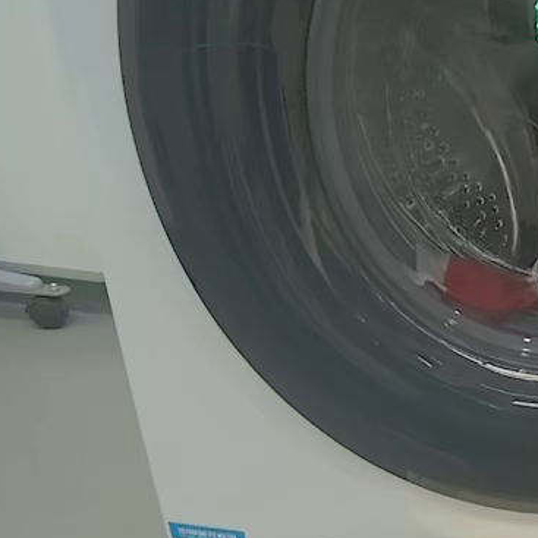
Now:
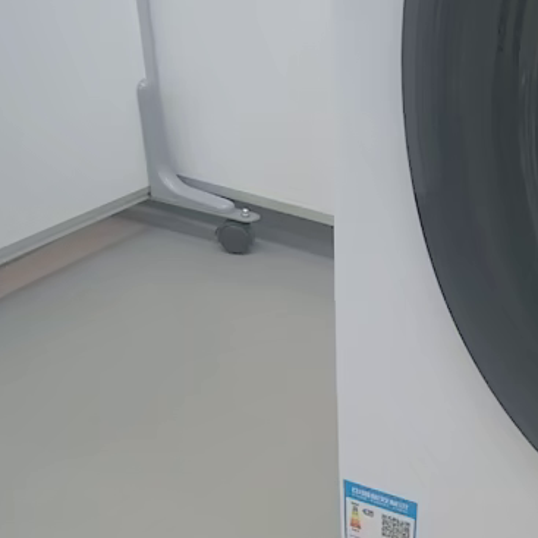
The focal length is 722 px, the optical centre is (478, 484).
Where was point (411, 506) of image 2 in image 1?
[239, 535]
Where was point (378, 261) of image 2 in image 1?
[157, 309]
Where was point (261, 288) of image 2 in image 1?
[80, 357]
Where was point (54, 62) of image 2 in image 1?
out of view
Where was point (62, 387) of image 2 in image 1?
out of view
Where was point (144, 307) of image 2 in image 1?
out of view
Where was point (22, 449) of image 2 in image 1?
out of view
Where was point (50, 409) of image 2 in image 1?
out of view
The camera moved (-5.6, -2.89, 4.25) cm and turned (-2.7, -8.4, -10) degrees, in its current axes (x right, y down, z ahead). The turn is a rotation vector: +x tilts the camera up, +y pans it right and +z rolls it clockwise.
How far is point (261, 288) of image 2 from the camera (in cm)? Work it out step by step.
In image 1: (80, 357)
Lens distortion: too large to triangulate
Depth by eye ~ 95.3 cm
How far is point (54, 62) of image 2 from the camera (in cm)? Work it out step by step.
In image 1: out of view, so can't triangulate
Depth by eye ~ 87.3 cm
